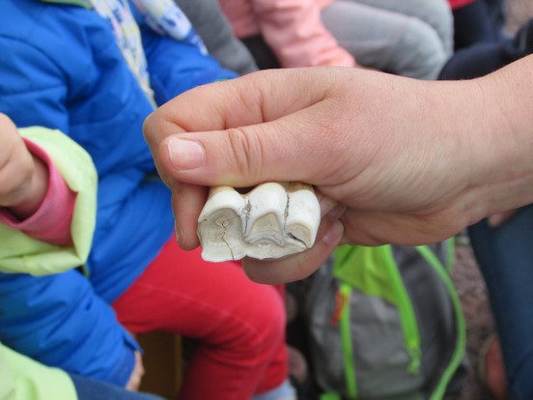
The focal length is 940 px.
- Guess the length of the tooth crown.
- Looks like 4.6 cm.
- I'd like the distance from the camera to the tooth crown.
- 34.4 cm from the camera.
